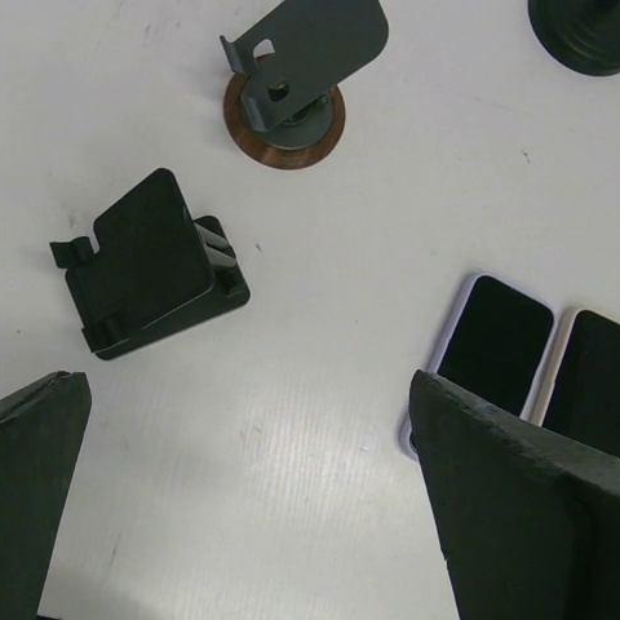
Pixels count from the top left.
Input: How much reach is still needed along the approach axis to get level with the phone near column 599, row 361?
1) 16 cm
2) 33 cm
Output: 1
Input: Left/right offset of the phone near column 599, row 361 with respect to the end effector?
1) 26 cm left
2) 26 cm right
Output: 2
